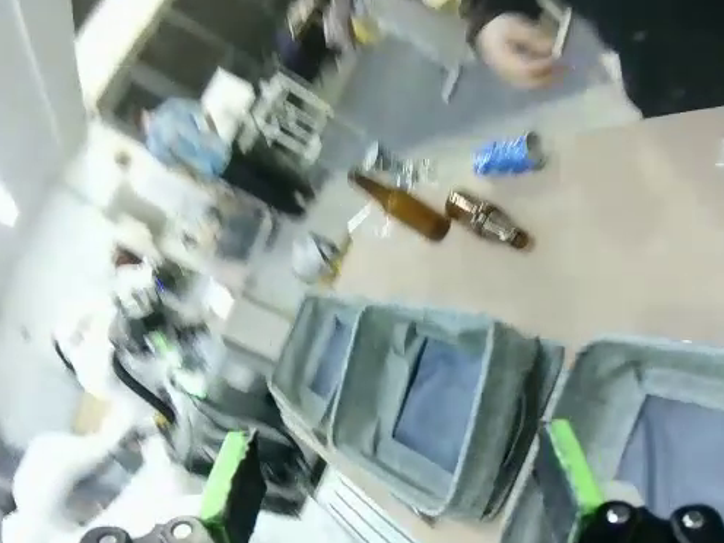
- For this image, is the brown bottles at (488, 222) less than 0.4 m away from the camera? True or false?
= False.
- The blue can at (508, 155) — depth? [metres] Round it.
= 0.75
